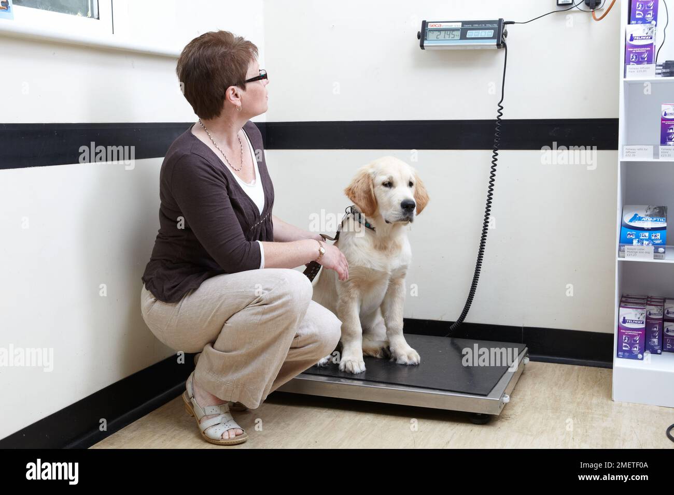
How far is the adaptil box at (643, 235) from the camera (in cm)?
242.0
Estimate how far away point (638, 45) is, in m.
2.348
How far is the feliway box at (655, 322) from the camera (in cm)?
250.6
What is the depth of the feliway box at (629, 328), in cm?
247.9
